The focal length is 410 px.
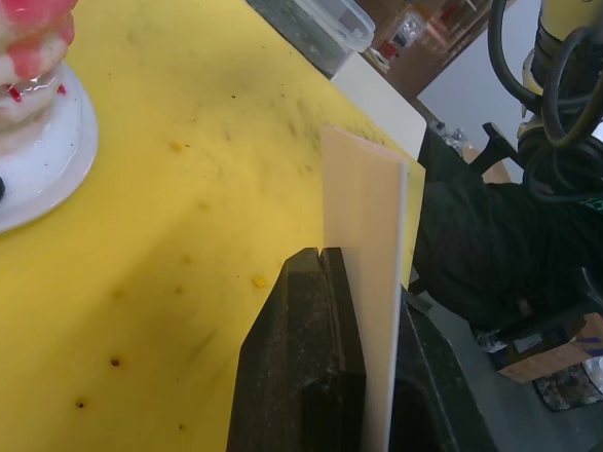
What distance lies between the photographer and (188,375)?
0.414 feet

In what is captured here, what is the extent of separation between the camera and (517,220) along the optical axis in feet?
3.177

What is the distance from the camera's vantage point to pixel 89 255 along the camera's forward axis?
132 mm

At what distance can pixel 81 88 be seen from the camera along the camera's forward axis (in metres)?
0.159

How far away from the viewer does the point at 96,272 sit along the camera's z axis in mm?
129

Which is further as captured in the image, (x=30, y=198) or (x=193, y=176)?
(x=193, y=176)

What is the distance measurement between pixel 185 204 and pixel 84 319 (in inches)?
2.63

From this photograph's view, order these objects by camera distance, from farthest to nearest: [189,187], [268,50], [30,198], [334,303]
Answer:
1. [268,50]
2. [189,187]
3. [30,198]
4. [334,303]

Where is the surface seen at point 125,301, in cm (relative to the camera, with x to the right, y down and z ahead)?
(-5.6, 2.4, 12.9)

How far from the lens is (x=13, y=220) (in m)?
0.113

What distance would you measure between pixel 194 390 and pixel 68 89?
12.1 centimetres

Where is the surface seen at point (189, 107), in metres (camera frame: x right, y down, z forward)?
(-0.058, -0.062, 0.211)

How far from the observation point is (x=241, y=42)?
0.295m

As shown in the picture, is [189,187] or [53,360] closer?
[53,360]

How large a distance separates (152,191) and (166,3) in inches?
6.43

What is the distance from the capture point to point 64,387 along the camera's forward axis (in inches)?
4.10

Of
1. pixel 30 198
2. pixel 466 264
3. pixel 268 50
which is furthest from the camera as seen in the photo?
pixel 466 264

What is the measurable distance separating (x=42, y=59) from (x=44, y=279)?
6.3cm

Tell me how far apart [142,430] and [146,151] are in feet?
0.370

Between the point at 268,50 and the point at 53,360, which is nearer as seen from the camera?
the point at 53,360

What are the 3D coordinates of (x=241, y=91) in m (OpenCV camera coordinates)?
(-0.037, -0.084, 0.254)

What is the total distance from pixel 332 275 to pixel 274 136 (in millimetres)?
188

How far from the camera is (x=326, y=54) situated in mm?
396
